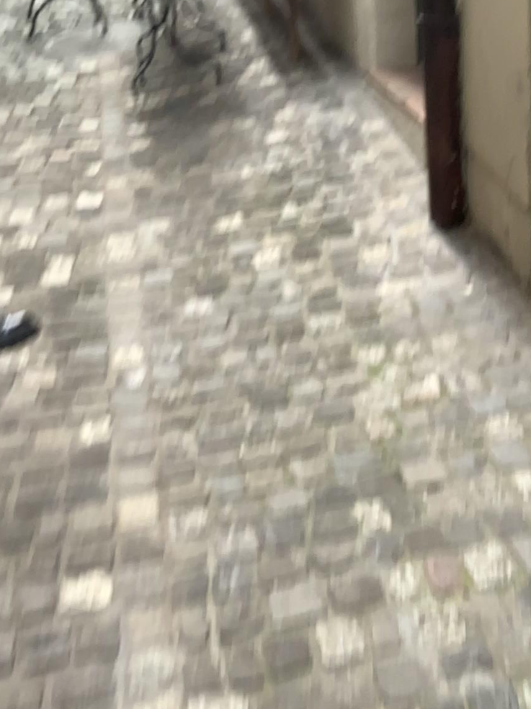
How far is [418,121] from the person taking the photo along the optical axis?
3610 mm

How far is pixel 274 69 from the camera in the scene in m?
4.67

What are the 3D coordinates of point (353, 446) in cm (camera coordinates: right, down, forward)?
(20, 21, 222)

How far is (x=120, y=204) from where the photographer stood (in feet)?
11.6

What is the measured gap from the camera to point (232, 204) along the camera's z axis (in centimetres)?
343

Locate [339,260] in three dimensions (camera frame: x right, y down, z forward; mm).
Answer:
(221, -279, 2967)

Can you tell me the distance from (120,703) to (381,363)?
3.64ft

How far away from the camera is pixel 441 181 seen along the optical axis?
303cm

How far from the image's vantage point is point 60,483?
2225mm

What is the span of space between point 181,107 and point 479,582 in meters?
3.07

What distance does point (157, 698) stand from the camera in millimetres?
1703

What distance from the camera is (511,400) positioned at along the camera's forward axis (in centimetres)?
230

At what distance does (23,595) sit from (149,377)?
0.77 m

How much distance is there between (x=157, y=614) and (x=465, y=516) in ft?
2.08

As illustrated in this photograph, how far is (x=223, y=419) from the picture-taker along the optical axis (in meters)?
2.37

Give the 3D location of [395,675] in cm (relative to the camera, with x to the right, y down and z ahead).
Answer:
(22, 54, 168)

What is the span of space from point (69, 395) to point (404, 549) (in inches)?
39.5
